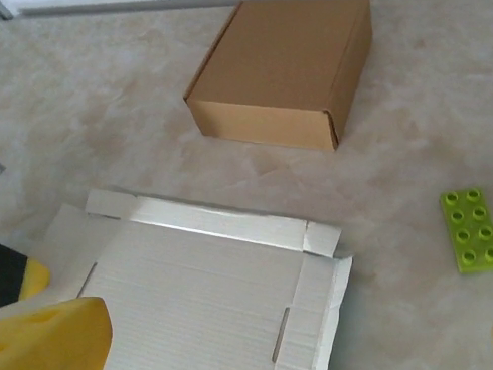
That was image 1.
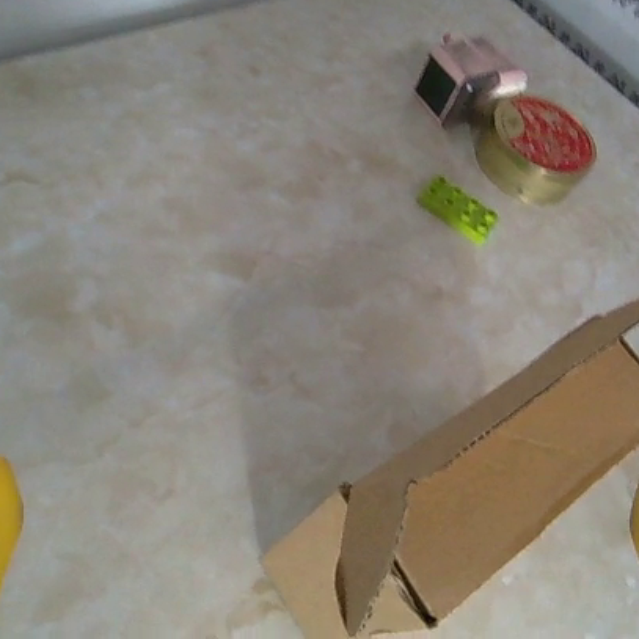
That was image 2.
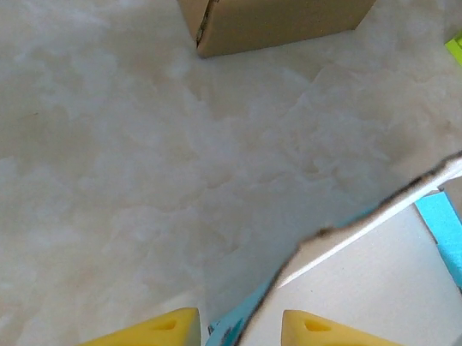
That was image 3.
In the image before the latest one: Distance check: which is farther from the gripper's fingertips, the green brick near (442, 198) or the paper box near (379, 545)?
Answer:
The green brick
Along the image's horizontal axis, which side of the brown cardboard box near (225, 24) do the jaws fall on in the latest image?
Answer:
Right
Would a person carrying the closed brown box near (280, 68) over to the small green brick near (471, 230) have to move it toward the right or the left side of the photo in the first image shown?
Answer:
Right
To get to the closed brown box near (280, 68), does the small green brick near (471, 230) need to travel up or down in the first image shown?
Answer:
Up
